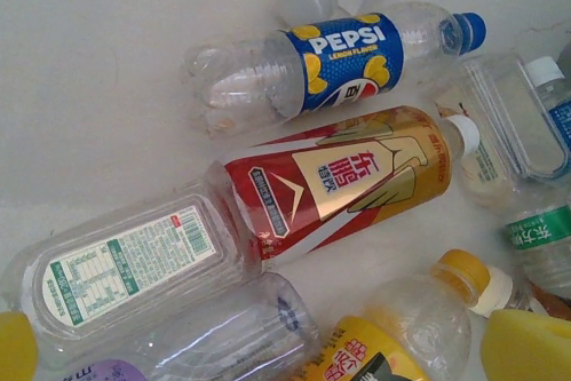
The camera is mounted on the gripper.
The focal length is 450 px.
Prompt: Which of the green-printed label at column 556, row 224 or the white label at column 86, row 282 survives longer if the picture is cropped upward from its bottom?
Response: The green-printed label

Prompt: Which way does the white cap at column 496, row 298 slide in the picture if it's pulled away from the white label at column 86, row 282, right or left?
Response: Right

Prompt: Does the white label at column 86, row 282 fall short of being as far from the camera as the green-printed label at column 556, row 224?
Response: Yes

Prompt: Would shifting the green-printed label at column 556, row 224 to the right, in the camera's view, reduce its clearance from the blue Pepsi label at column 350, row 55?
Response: No

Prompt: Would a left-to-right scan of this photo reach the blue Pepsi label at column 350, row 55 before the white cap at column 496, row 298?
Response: Yes

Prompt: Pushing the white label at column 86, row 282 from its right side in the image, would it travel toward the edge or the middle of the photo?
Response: The edge

